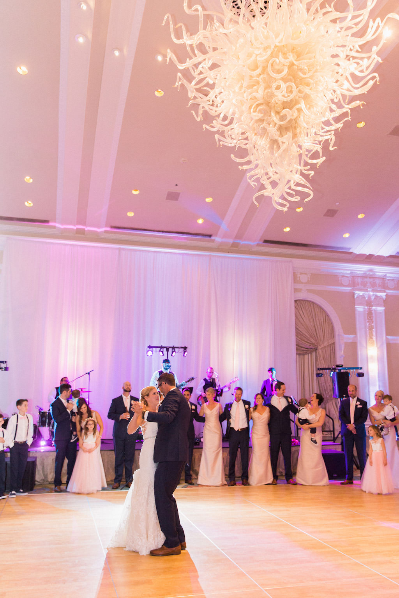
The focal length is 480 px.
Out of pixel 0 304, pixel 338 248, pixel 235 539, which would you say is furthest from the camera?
pixel 338 248

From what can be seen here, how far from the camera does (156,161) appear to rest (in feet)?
28.7

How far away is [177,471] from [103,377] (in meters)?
5.82

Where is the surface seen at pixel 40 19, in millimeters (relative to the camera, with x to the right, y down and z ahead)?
(-2093, -3676, 6312)

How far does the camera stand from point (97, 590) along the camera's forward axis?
350cm

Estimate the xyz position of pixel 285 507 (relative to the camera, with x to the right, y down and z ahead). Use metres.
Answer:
(1.10, 2.69, 6.19)

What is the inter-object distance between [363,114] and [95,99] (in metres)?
4.35

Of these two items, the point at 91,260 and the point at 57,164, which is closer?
the point at 57,164

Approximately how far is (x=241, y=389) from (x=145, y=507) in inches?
162

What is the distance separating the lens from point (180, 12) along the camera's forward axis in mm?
6352

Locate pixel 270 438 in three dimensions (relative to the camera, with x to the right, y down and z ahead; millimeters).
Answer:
(1215, 2394, 8250)

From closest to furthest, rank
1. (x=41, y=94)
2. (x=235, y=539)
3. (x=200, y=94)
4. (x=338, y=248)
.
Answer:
(x=200, y=94)
(x=235, y=539)
(x=41, y=94)
(x=338, y=248)

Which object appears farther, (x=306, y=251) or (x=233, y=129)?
(x=306, y=251)

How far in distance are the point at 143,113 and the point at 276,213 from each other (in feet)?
12.5

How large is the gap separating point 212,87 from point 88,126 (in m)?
2.13

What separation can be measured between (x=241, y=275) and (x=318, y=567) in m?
7.70

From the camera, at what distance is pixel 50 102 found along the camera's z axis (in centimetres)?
743

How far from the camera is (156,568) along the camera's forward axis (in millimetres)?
3879

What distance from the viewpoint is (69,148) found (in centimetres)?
818

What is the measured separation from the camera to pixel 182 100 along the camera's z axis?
7.53m

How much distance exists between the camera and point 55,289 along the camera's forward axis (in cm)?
995

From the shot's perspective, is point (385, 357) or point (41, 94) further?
point (385, 357)

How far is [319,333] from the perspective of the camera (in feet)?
38.4
